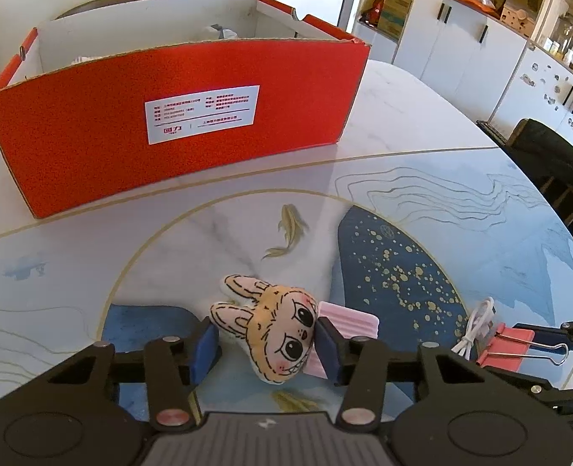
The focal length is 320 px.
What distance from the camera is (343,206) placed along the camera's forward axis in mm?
249

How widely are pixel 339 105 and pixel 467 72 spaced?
210.0 cm

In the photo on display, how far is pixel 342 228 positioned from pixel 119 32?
32.4 cm

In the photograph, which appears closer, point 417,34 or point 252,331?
point 252,331

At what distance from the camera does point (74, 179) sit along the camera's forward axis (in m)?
0.182

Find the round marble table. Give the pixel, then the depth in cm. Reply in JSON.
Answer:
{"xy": [417, 156], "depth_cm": 32.5}

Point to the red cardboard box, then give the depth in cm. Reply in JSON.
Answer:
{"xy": [168, 127], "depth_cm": 19.5}

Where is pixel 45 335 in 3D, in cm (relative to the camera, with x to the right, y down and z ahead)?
(-14.2, 5.9, 13.9)

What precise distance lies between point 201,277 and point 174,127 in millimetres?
102

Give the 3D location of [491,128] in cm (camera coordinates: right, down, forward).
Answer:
(128.2, -66.2, 159.0)

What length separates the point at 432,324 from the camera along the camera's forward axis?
0.638 feet

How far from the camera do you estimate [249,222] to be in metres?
0.221

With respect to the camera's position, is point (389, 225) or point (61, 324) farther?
point (389, 225)

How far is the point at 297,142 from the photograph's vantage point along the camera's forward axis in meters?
0.275

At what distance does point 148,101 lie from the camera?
0.171m

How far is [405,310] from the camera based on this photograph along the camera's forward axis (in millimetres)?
198

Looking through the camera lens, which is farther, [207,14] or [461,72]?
[461,72]

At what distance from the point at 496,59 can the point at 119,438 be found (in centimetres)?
227.4

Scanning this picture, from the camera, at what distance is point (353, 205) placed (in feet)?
0.826
